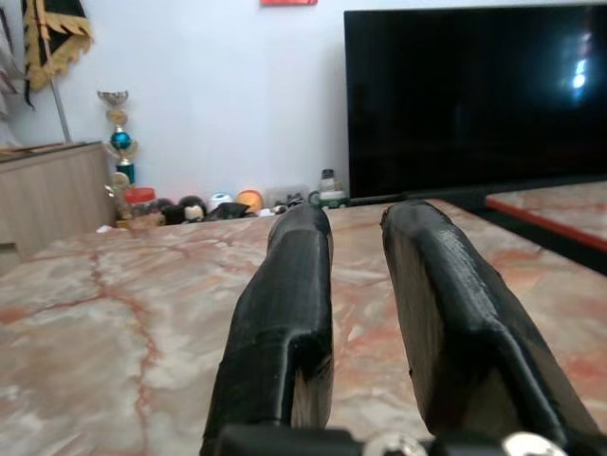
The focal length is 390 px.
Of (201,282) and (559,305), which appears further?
(201,282)

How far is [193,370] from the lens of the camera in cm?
31.6

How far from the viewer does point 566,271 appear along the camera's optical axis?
17.05 inches

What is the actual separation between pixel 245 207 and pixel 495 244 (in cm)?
63.5

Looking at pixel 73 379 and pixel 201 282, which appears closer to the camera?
pixel 73 379

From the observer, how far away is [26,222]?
0.709m

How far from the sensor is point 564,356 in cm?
29.6

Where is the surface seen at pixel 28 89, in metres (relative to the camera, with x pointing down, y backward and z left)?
(-0.354, -1.015, 0.730)

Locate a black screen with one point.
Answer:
(474, 95)

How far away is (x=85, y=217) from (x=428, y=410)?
3.304ft

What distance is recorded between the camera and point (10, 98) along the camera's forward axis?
1026 mm

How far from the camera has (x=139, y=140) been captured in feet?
3.634

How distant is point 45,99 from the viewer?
1.037m

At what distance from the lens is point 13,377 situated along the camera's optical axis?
32.3 cm

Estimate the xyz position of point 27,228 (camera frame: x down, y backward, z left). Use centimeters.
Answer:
(1.3, -71.2, 51.5)

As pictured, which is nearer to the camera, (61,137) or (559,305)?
(559,305)

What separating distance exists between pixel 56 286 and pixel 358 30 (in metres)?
0.882

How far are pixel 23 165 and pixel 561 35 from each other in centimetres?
135.7
